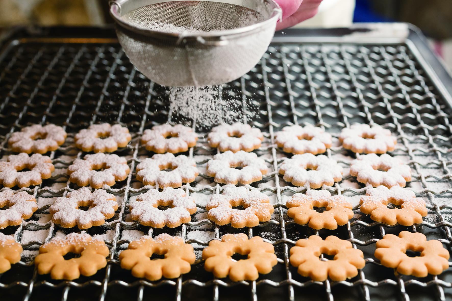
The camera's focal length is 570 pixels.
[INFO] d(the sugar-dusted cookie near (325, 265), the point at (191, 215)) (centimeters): 11.1
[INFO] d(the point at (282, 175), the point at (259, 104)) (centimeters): 10.8
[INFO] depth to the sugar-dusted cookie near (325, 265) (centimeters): 37.7
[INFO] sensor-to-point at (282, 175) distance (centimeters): 47.3
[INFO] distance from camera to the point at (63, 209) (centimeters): 42.5
